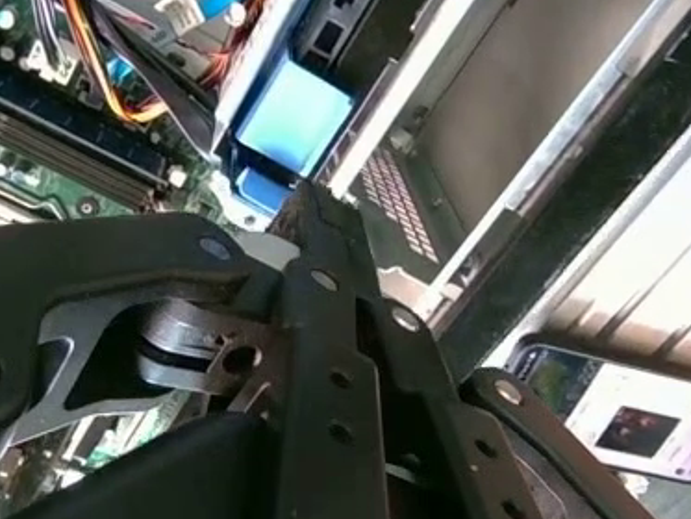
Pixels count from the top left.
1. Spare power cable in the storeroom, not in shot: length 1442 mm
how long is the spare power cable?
The spare power cable is 1442 mm long.
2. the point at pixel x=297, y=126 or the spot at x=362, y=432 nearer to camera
The spot at x=362, y=432.
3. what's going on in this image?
A black gripper is reaching into an opened electronics chassis with circuit boards, cables and metal framing, next to a device with a lit screen.
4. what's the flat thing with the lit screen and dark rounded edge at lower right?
It looks like a smartphone with its screen on.
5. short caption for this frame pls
Gripper reaching into an open computer case
